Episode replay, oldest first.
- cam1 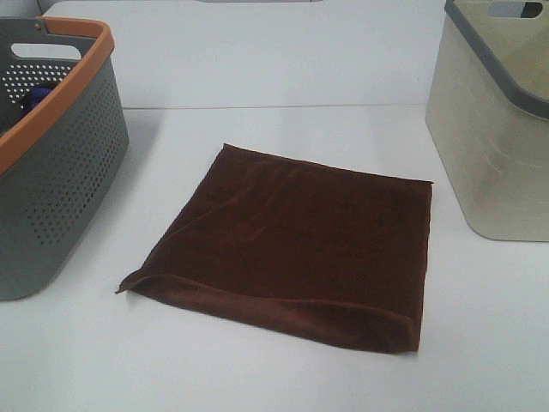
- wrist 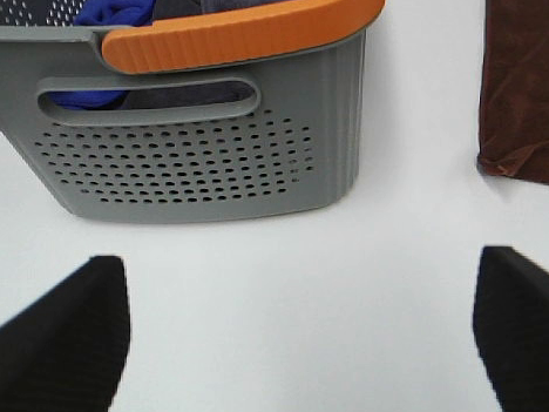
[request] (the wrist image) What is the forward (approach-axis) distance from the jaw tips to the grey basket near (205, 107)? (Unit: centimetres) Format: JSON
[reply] {"estimate_cm": 20.9}
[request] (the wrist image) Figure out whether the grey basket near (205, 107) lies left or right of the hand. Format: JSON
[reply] {"estimate": "left"}
